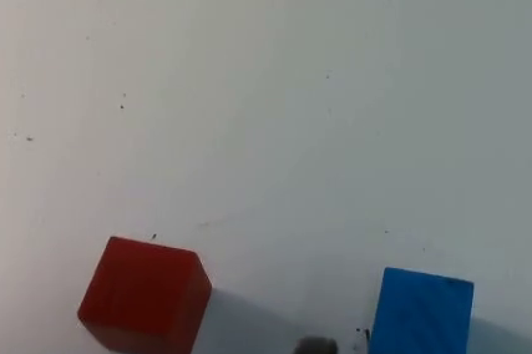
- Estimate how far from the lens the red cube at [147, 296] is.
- approx. 15.8 inches
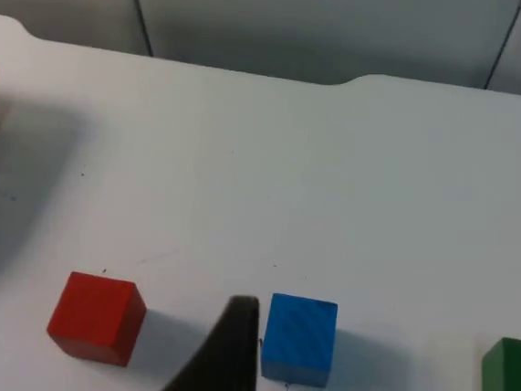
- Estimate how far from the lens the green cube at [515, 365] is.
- approx. 15.1 inches
